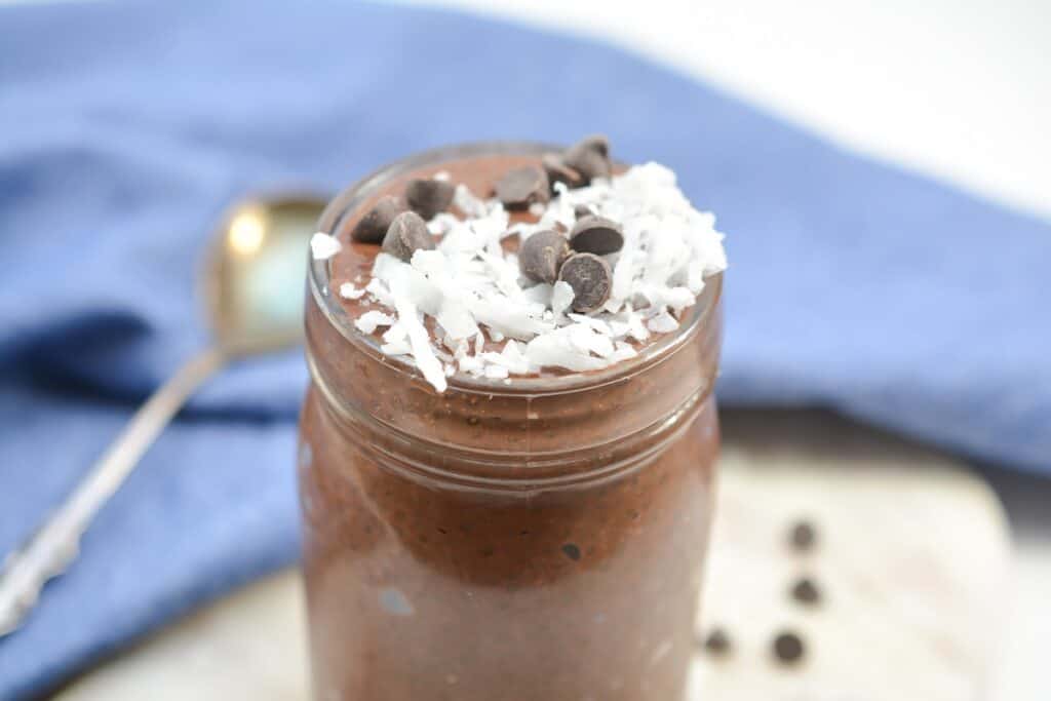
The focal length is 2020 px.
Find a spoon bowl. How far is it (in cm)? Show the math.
Position in the image: (259, 272)
Edge pixels: (237, 354), (279, 196)
Apparent span = √((279 − 237)² + (354 − 196)²) = 163 px
Actual span ≈ 3.9 cm
Distance from the camera = focal length × actual span ÷ apparent span = 2020 × 3.9 ÷ 163 = 48.3 cm
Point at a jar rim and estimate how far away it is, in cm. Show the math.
Position in the image: (468, 381)
Edge pixels: (319, 220), (666, 355)
Apparent span = √((666 − 319)² + (355 − 220)²) = 372 px
Actual span ≈ 5.9 cm
Distance from the camera = focal length × actual span ÷ apparent span = 2020 × 5.9 ÷ 372 = 32.0 cm
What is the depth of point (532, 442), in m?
0.308
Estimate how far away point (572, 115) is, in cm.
53.8
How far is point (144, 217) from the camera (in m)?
0.496
